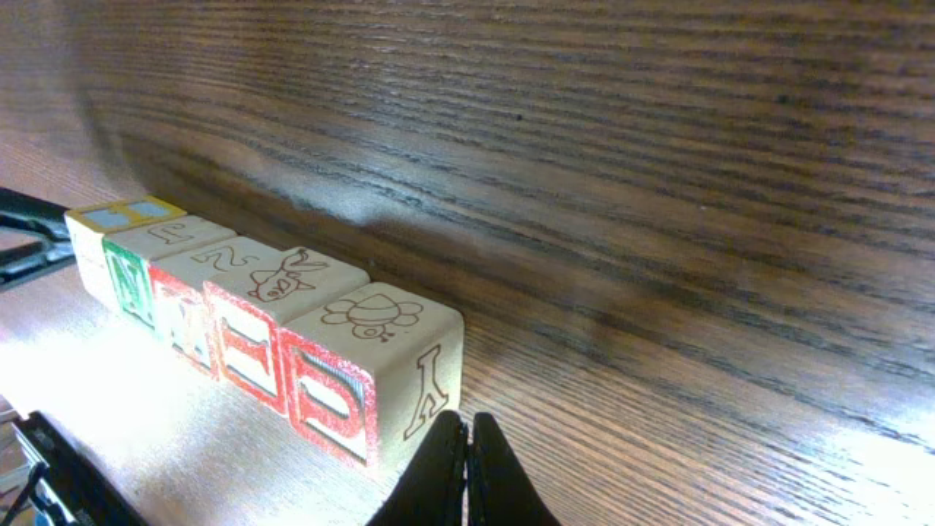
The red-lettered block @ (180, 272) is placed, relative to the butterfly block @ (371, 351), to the left in this shot.
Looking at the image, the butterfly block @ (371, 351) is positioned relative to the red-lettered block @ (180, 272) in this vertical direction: down.
